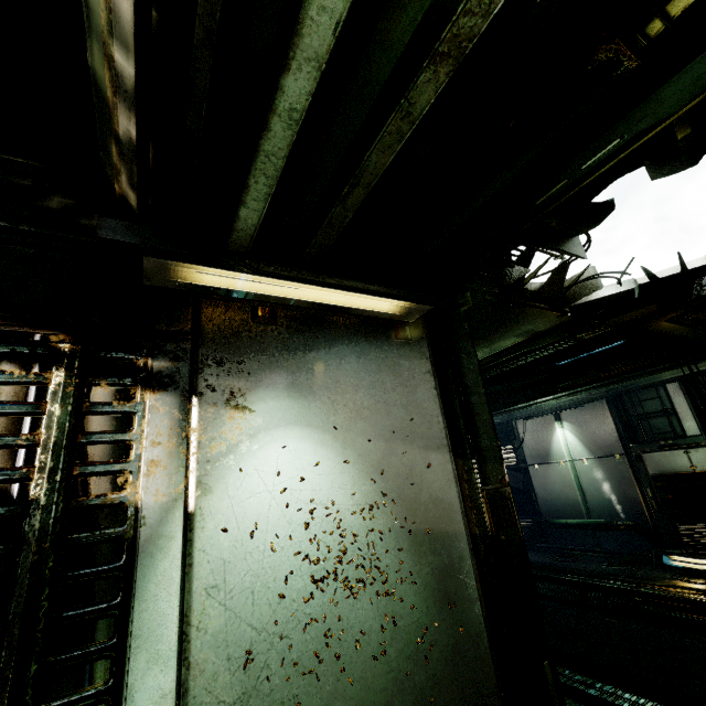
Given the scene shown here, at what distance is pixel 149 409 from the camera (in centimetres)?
160

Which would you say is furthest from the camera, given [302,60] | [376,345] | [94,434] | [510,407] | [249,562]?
[510,407]

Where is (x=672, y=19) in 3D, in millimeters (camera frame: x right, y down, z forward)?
(952, -994, 1052)

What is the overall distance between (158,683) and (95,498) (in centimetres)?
70

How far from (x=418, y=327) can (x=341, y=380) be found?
824 mm

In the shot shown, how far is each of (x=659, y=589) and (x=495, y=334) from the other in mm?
7416

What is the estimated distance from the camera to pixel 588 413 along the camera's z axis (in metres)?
11.6

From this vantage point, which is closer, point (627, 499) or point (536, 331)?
point (536, 331)

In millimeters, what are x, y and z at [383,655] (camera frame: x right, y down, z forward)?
(136, 1361, 1587)

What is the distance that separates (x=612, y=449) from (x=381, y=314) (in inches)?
475

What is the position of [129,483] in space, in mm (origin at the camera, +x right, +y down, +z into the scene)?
(-926, 542, 1464)

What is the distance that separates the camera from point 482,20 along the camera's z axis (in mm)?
916

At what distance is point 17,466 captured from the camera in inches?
52.1

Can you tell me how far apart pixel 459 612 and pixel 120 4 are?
2.92 metres

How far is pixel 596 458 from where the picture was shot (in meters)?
11.3

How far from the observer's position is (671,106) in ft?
5.65

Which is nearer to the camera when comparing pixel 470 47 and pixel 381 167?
pixel 470 47

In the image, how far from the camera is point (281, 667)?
149 cm

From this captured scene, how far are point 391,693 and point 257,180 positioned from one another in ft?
7.59

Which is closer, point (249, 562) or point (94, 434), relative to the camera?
point (94, 434)

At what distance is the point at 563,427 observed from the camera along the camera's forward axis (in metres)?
12.3

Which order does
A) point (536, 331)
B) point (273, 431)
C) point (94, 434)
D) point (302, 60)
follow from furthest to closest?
point (536, 331), point (273, 431), point (94, 434), point (302, 60)

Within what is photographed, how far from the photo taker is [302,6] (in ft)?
2.77
